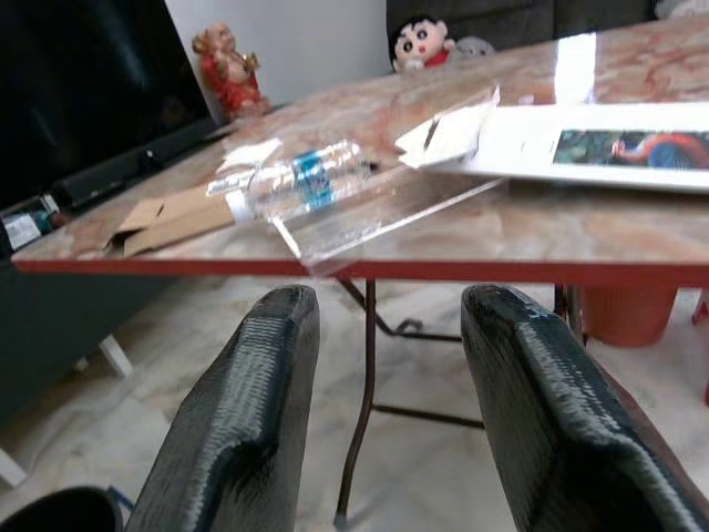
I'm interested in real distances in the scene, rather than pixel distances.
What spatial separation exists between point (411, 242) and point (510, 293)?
0.236m

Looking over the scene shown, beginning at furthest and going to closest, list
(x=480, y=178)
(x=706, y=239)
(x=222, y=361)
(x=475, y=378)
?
1. (x=480, y=178)
2. (x=706, y=239)
3. (x=475, y=378)
4. (x=222, y=361)

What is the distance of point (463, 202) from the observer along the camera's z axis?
0.361m

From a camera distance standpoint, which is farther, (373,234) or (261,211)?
(261,211)

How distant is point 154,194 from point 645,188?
0.599 m

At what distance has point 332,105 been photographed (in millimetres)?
889

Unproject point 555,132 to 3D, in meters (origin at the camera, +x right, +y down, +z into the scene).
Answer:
(0.152, -0.101, 0.338)

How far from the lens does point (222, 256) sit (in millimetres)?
388

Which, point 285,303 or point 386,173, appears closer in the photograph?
point 285,303

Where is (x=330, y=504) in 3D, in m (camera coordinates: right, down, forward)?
(-0.051, 0.500, 0.930)

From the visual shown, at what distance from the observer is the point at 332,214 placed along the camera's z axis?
398 mm

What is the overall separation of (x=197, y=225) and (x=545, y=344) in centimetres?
43.6

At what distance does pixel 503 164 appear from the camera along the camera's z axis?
338mm

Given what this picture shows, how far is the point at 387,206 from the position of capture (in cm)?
38.4

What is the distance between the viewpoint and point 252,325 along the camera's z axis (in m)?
0.073

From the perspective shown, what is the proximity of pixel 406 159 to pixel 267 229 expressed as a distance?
0.139m

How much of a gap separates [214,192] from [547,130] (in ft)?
1.201

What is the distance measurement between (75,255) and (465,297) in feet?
1.725

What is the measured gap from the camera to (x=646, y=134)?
0.307 meters

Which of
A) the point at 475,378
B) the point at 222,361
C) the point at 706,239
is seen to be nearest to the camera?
the point at 222,361

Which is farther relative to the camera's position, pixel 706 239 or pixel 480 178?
pixel 480 178

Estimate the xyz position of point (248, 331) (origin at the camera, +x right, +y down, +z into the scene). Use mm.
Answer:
(-17, 11, 71)

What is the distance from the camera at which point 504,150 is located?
0.345m
